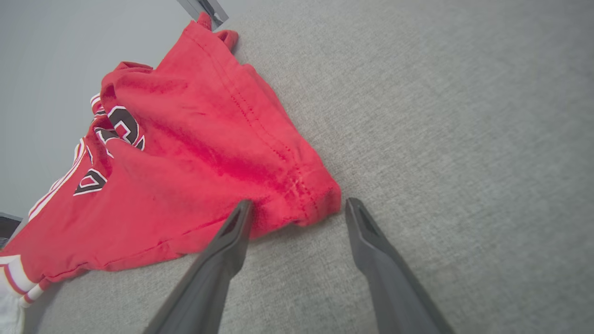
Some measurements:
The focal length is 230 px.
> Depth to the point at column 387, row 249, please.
7.5 centimeters
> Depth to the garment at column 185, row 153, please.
16.3 centimeters
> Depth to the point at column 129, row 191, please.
18.4 centimeters
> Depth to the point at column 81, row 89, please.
58.0 centimeters
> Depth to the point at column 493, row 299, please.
6.7 centimeters
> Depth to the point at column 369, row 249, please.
7.7 centimeters
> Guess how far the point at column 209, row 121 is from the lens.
14.8 centimeters
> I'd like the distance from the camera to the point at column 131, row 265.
15.1 centimeters
